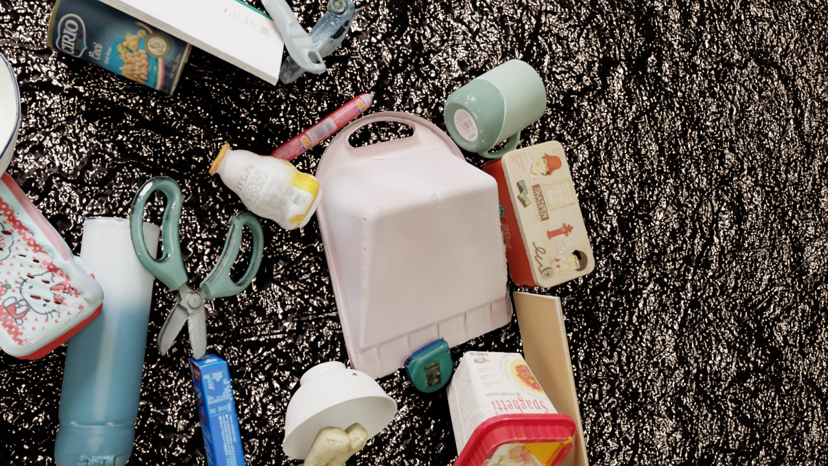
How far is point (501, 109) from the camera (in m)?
0.694
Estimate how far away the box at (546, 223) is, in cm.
73.9
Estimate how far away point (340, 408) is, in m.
0.574
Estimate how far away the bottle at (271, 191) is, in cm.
60.4
